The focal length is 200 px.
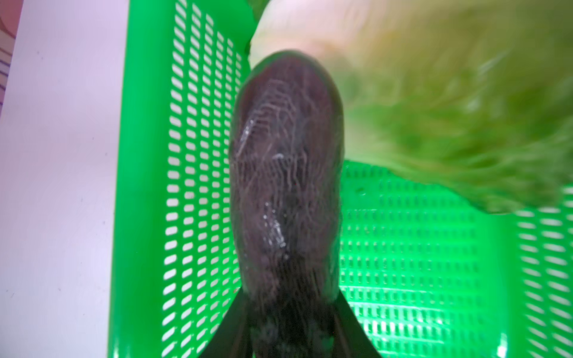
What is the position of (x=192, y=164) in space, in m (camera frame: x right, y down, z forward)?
(-0.063, -0.007, 0.131)

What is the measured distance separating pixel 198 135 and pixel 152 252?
0.071m

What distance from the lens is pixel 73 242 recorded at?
0.713 ft

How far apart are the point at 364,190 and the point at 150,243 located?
0.154 metres

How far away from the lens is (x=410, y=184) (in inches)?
6.55

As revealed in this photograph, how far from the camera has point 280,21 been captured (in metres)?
0.111

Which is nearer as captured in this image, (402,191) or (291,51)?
(291,51)

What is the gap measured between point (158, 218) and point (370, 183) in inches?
6.11

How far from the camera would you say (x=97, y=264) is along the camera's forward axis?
21.1 cm

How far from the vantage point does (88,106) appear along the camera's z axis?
0.229m

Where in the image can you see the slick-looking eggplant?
[285, 161]

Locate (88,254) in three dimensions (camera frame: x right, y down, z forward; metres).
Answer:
(-0.214, 0.079, 0.214)

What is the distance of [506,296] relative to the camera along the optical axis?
148 mm

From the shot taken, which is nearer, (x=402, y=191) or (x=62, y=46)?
(x=402, y=191)

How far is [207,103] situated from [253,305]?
128mm

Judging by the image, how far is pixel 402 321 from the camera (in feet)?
0.523

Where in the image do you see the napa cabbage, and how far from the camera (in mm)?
(449, 108), 78 mm

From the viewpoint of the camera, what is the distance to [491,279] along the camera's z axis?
15.3cm

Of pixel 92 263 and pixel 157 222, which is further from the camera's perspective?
pixel 92 263
